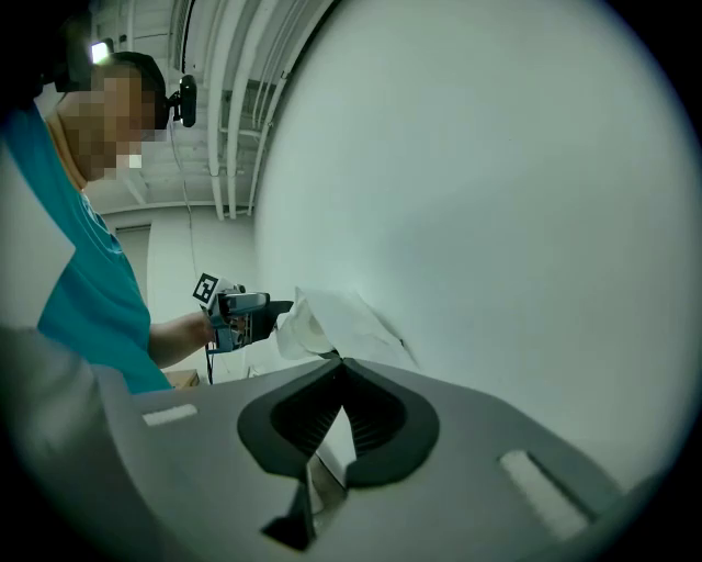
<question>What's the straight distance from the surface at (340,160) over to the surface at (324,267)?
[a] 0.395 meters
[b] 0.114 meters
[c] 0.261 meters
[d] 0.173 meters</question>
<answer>c</answer>
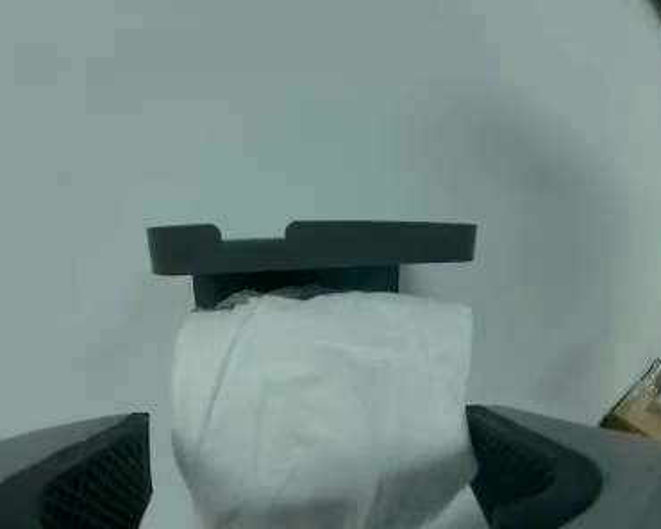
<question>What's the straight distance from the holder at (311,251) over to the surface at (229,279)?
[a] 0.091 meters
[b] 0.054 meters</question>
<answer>a</answer>
